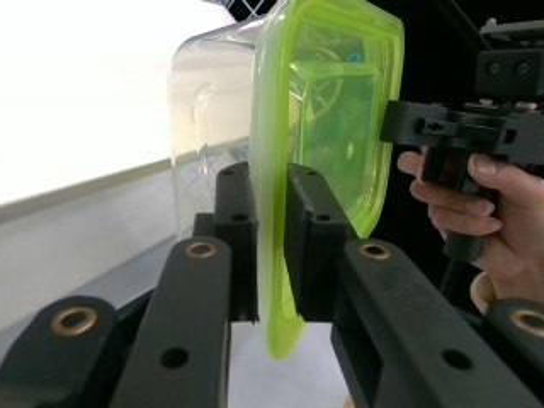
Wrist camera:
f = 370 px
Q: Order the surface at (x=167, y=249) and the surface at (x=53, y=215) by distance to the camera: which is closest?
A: the surface at (x=53, y=215)
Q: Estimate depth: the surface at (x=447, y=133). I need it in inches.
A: 9.0 in
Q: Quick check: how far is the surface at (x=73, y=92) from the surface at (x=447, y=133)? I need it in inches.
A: 16.0 in
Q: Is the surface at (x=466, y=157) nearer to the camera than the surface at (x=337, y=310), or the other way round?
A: the surface at (x=337, y=310)
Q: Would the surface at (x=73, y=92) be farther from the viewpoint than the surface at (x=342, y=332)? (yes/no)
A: yes
